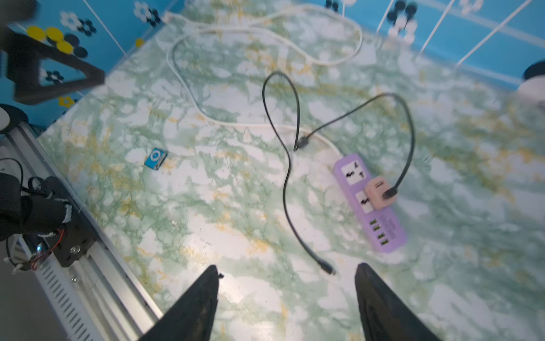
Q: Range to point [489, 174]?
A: About 33 cm.
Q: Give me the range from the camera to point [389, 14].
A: Its depth is about 43 cm.
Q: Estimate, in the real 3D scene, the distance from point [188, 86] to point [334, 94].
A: Estimated: 37 cm.
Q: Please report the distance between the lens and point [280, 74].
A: About 48 cm from the camera.
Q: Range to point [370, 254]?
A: Point [370, 254] sits about 32 cm away.
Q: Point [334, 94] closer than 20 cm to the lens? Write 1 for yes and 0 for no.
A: 0
